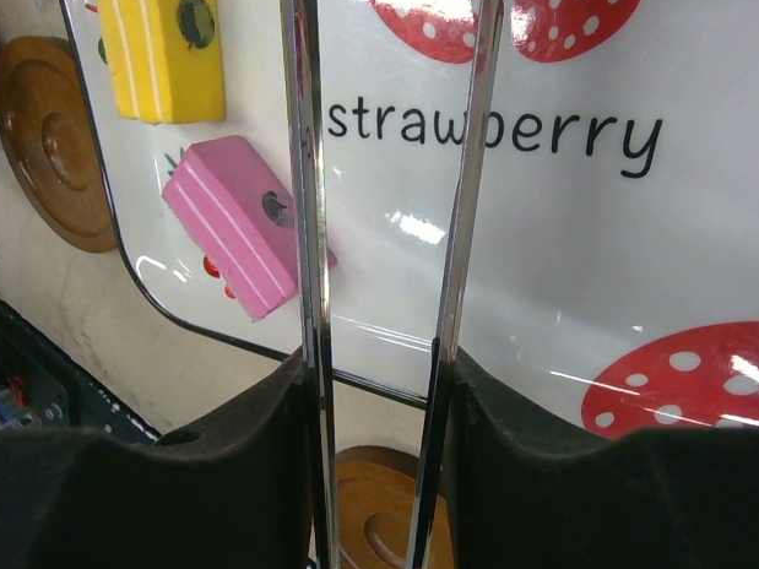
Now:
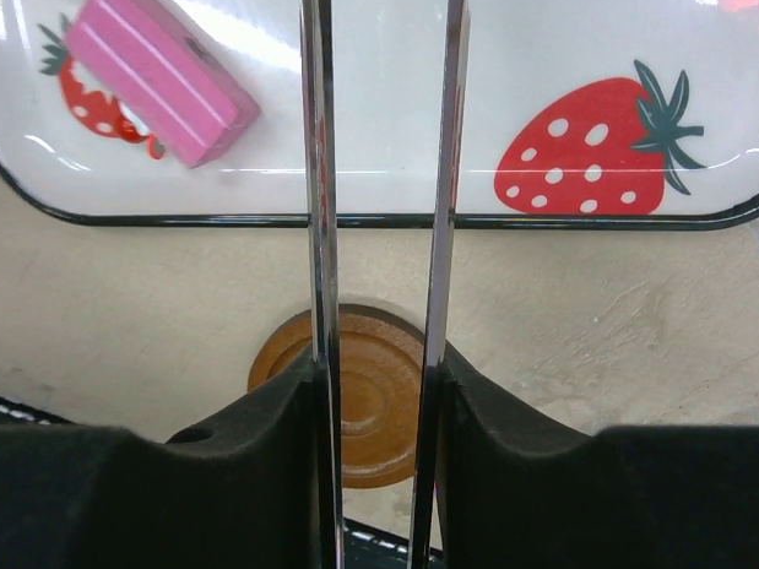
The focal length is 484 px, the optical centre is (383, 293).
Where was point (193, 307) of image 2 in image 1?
hidden
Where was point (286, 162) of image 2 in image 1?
[357, 314]
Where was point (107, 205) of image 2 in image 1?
[202, 316]
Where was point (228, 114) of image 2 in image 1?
[286, 286]
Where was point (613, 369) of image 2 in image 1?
out of view
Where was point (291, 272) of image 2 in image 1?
[358, 408]
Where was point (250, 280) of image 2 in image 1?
hidden
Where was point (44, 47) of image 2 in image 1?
[169, 172]
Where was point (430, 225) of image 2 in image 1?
hidden
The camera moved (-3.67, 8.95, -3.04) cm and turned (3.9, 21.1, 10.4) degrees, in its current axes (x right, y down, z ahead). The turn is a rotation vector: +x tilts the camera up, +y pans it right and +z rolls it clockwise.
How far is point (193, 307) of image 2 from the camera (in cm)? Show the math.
In image 1: hidden, so can't triangulate
Depth by eye ≈ 25.2 cm
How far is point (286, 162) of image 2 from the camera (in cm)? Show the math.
In image 1: (357, 314)
Lens distortion: small
Corrected for the turn = (357, 314) rotated by (-3.9, -21.1, -10.4) degrees = (174, 373)
Parallax in y = 373 − 162 = 211 px
Pixels from centre = 373 − 293 = 80 px
Depth = (focal length × move down − pixels from centre × move ahead) / parallax = (484 × 8.95 − 80 × (-3.04)) / 211 = (4331.8 − (-243.2)) / 211 = 4575 / 211 = 21.7 cm
